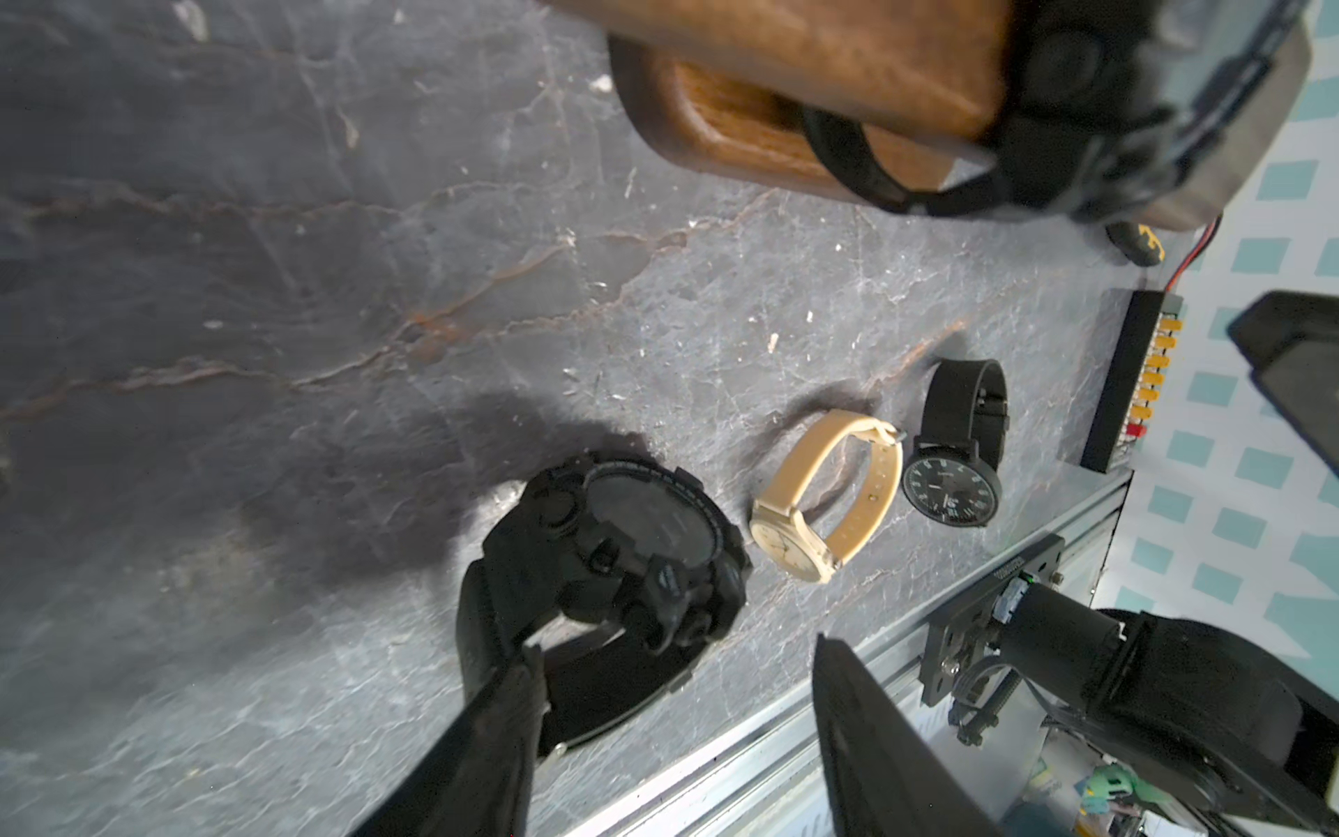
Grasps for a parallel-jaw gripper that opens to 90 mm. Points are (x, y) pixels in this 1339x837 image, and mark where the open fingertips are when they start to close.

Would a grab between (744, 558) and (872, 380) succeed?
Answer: Yes

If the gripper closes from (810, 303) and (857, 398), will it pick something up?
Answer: No

